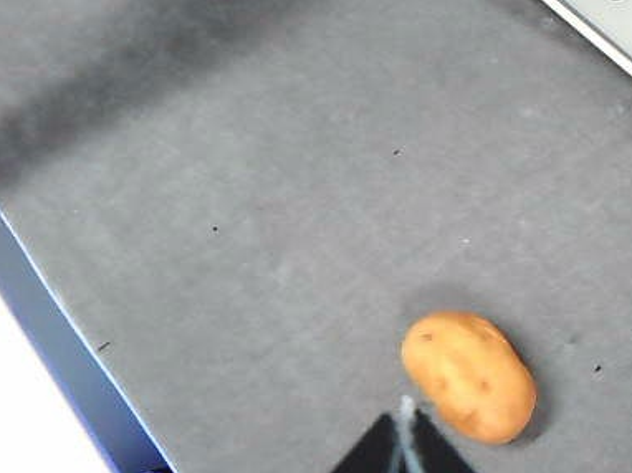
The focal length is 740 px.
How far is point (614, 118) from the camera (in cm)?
56.5
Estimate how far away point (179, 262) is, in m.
0.520
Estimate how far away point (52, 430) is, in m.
0.474
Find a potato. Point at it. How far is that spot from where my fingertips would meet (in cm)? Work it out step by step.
Where the fingertips would meet: at (411, 466), depth ≈ 12.3 cm
Potato: at (460, 359), depth ≈ 44.0 cm
Ahead = object depth − fingertip depth = 44.0 − 12.3 = 31.7 cm
Right of the fingertips ≈ 3.2 cm
Down from the fingertips ≈ 1.3 cm
Straight-line distance = √(ahead² + right² + down²) = √(31.7² + 3.2² + 1.3²) = 31.9 cm
